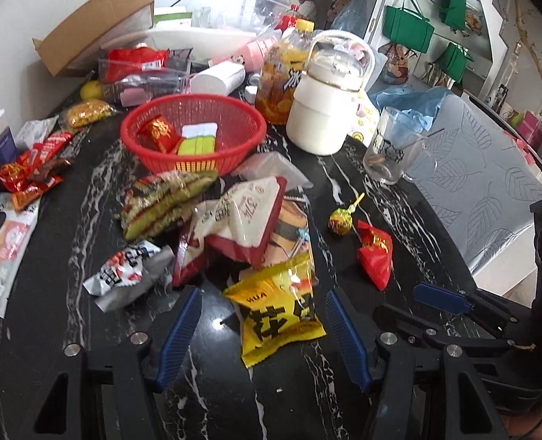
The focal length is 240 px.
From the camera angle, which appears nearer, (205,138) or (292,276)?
(292,276)

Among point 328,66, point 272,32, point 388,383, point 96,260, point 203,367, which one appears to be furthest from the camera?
point 272,32

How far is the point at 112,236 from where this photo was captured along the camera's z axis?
0.201 m

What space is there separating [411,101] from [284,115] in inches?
62.84

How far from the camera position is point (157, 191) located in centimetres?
17.7

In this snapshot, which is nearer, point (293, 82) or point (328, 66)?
point (328, 66)

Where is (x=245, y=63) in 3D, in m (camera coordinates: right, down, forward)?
(-0.057, -0.378, 0.496)

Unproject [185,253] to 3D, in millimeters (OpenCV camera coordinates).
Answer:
(-66, 26, 179)

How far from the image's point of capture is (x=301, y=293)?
17.2 cm

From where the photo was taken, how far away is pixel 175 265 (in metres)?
0.187

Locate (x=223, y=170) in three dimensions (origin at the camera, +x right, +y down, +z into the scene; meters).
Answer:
(-0.051, -0.054, 0.257)

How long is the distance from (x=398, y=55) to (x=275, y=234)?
6.996 feet

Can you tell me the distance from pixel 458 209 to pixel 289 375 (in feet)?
1.983

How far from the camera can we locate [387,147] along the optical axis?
0.322 meters

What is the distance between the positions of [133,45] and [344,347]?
652 millimetres

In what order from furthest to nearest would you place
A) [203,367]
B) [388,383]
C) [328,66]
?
[328,66], [203,367], [388,383]

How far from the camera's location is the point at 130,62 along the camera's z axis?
33.3cm

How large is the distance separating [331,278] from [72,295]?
0.801ft

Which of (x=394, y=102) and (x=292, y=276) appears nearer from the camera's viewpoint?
(x=292, y=276)

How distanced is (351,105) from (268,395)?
1.148 ft

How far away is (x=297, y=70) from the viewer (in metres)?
0.333

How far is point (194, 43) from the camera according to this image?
0.467 m

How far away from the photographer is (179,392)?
0.132 metres
